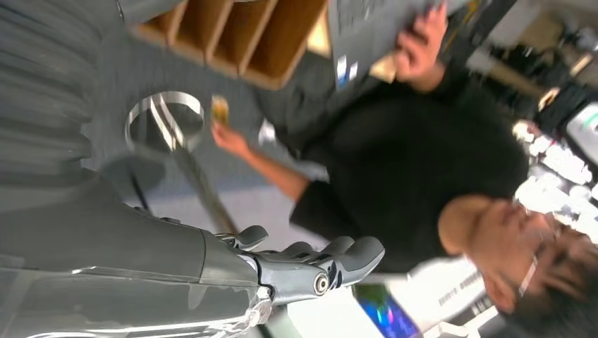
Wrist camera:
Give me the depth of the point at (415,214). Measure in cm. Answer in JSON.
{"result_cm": 63.6}
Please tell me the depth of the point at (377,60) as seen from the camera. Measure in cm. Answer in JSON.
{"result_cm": 52.3}
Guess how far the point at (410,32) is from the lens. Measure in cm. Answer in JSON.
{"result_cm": 50.9}
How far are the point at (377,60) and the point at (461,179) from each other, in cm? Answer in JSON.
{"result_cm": 29.4}
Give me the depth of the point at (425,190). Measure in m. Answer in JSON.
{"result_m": 0.626}
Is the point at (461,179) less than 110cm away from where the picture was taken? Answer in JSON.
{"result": true}
